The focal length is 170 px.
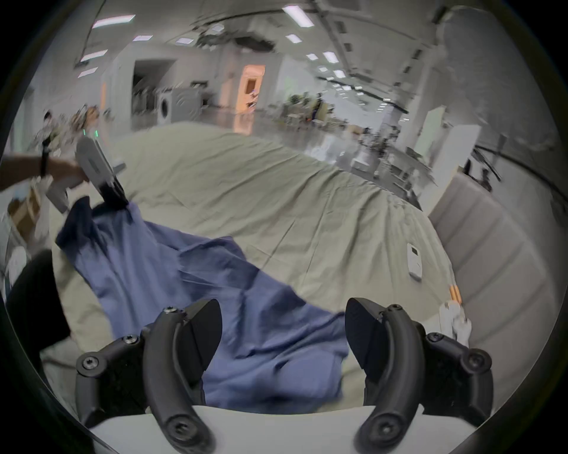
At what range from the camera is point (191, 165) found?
19.86 inches

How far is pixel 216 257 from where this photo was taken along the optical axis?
0.28 meters

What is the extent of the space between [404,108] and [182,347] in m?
8.13

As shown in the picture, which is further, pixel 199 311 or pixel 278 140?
pixel 278 140

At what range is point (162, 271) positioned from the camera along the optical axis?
0.23 metres

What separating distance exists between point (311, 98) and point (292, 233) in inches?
303.12

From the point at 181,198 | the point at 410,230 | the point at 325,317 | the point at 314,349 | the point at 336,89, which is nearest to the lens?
the point at 314,349

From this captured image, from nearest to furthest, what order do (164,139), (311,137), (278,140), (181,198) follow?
(181,198) → (164,139) → (278,140) → (311,137)

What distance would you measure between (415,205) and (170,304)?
11.252 ft

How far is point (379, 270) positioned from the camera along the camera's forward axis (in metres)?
0.36

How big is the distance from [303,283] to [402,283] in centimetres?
27.1

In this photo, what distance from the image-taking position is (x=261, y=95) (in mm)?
5714

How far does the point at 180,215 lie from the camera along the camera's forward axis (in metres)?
0.33

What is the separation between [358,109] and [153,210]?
7.66 metres

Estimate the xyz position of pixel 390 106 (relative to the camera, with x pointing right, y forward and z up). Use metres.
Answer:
(4.254, 4.684, 4.823)

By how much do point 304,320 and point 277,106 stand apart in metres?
7.07

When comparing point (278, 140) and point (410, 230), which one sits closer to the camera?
point (410, 230)

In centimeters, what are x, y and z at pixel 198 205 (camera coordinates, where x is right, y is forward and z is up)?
(-20.5, 36.7, 5.2)

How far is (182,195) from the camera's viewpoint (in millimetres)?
377

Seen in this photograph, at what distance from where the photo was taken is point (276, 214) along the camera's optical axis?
1.361ft

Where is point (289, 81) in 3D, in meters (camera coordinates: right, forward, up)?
(0.220, 5.581, 6.435)

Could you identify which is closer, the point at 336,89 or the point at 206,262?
the point at 206,262

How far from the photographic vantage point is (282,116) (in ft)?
18.03
